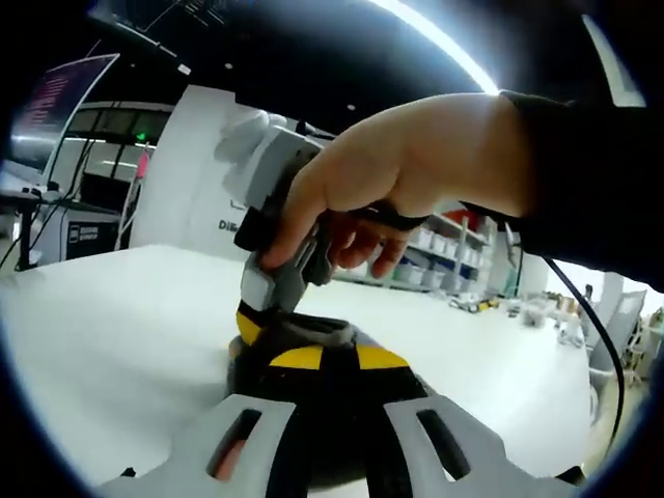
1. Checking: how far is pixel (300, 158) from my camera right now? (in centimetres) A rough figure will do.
13cm
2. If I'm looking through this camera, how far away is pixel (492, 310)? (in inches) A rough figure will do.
44in
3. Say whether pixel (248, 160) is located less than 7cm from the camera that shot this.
no
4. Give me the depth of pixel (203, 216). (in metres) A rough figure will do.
2.24m
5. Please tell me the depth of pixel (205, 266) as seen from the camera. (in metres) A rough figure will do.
0.66m
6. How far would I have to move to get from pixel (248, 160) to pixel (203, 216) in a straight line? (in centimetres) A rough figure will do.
260cm
